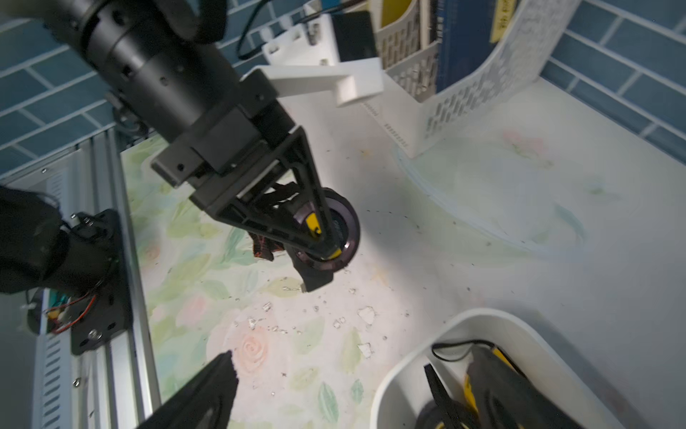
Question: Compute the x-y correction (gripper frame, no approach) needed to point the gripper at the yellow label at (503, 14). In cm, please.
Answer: Right 20.8 cm / up 17.4 cm.

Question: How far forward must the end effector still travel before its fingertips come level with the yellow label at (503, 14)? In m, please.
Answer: Approximately 0.337 m.

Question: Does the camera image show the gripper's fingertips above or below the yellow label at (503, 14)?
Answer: Below.

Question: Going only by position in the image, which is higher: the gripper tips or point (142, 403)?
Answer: The gripper tips.

